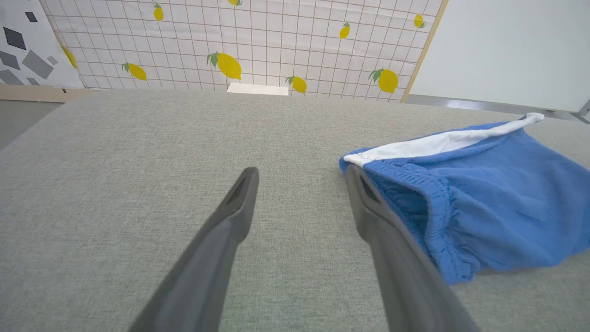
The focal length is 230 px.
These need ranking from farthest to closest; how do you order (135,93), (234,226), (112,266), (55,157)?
(135,93)
(55,157)
(112,266)
(234,226)

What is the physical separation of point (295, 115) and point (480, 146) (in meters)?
0.221

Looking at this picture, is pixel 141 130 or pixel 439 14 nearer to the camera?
pixel 141 130

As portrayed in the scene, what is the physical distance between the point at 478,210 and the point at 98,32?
1055 millimetres

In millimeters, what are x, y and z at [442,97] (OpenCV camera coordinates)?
(707, -293, 1062)

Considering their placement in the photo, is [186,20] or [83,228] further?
[186,20]

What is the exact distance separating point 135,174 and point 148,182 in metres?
0.020

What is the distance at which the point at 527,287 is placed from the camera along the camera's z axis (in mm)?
156

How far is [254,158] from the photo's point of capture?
0.235 meters

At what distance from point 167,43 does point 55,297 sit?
2.694ft

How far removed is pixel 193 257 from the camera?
0.216ft

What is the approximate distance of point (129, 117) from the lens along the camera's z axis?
0.282 m

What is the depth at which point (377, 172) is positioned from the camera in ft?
0.573

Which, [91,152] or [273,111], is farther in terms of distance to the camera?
[273,111]

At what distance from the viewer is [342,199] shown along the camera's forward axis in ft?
0.663

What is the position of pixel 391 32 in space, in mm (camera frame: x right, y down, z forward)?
(321, -414, 736)

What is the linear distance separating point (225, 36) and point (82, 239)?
2.427 ft

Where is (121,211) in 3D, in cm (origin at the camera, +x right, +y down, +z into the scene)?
(-14.2, 4.4, 18.1)

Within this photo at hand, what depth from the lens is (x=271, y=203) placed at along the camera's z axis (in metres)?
0.195

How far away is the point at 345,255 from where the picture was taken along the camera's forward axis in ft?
0.544

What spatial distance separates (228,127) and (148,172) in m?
0.098

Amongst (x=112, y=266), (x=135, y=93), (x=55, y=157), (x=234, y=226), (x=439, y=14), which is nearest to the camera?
(x=234, y=226)

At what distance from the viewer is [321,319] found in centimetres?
13.7
